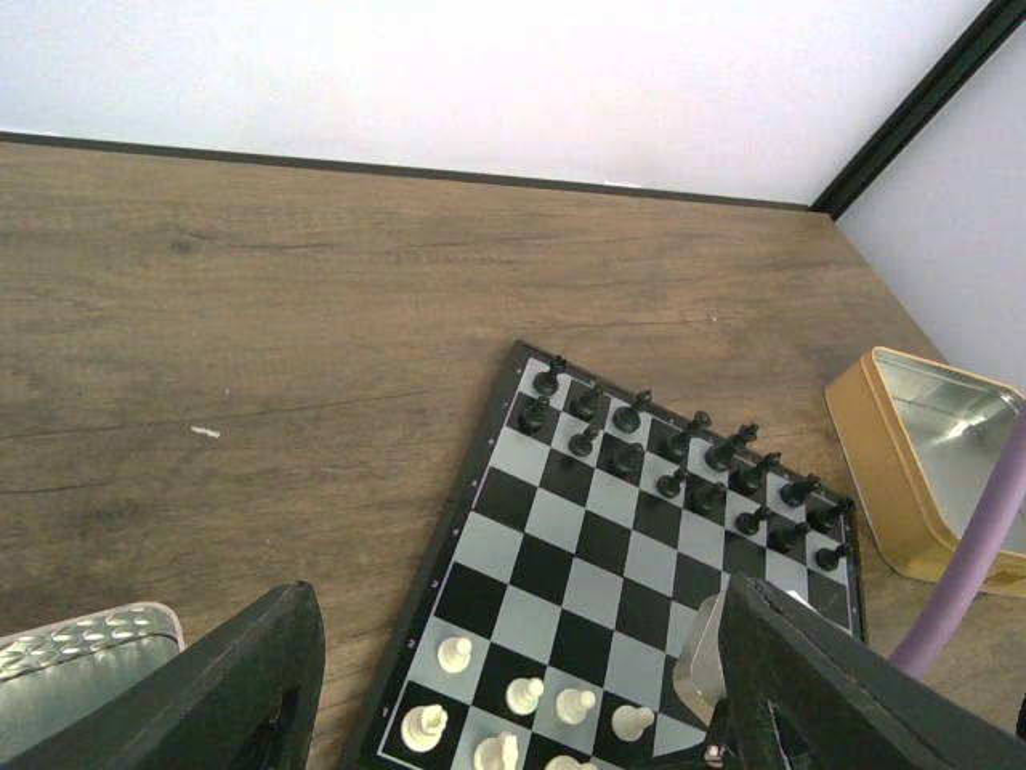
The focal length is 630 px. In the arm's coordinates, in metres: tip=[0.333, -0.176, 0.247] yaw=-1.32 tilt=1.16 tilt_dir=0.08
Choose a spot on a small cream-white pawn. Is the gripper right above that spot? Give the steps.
Small cream-white pawn: at (422, 725)
Going straight down, the gripper lands: below the picture
Gap right in the picture ≈ 0.031 m
Gap up in the picture ≈ 0.027 m
Picture right, in the arm's axes = (cos(yaw), sin(yaw)) = (cos(-1.32), sin(-1.32)) = (0.248, -0.969)
Picture up, in the arm's axes = (-sin(yaw), cos(yaw)) = (0.969, 0.248)
Move = gap right * picture right + gap up * picture up = 0.031 * (0.248, -0.969) + 0.027 * (0.969, 0.248) = (0.034, -0.023) m
New position = tip + move = (0.333, -0.176) + (0.034, -0.023) = (0.367, -0.199) m
Distance to move = sqrt(0.034^2 + (-0.023)^2) = 0.041 m
Lined up (within 0.02 m)? 0.041 >= 0.02, so no
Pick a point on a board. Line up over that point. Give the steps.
Board: at (574, 576)
Going straight down, the gripper lands: below the picture
Gap right in the picture ≈ 0.111 m
Gap up in the picture ≈ 0.109 m
Picture right, in the arm's axes = (cos(yaw), sin(yaw)) = (cos(-1.32), sin(-1.32)) = (0.248, -0.969)
Picture up, in the arm's axes = (-sin(yaw), cos(yaw)) = (0.969, 0.248)
Move = gap right * picture right + gap up * picture up = 0.111 * (0.248, -0.969) + 0.109 * (0.969, 0.248) = (0.133, -0.081) m
New position = tip + move = (0.333, -0.176) + (0.133, -0.081) = (0.466, -0.257) m
Distance to move = sqrt(0.133^2 + (-0.081)^2) = 0.156 m
Lined up already (within 0.02 m)? 0.156 >= 0.02, so no
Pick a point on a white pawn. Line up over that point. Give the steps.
White pawn: at (632, 721)
Going straight down, the gripper lands: below the picture
Gap right in the picture ≈ 0.135 m
Gap up in the picture ≈ 0.037 m
Picture right, in the arm's axes = (cos(yaw), sin(yaw)) = (cos(-1.32), sin(-1.32)) = (0.248, -0.969)
Picture up, in the arm's axes = (-sin(yaw), cos(yaw)) = (0.969, 0.248)
Move = gap right * picture right + gap up * picture up = 0.135 * (0.248, -0.969) + 0.037 * (0.969, 0.248) = (0.069, -0.122) m
New position = tip + move = (0.333, -0.176) + (0.069, -0.122) = (0.402, -0.298) m
Distance to move = sqrt(0.069^2 + (-0.122)^2) = 0.140 m
Lined up already (within 0.02 m)? 0.140 >= 0.02, so no
